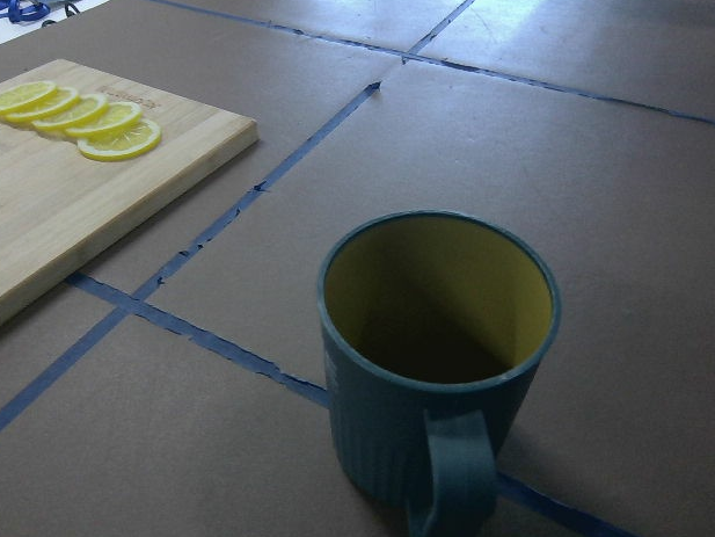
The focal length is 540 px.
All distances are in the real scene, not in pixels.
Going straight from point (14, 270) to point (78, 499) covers 14 centimetres.
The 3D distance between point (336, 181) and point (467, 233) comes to 20 centimetres.
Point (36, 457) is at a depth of 24 centimetres.
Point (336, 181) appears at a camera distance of 40 centimetres.
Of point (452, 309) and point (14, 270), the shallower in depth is point (452, 309).
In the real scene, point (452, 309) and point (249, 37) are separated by 47 centimetres, point to point.
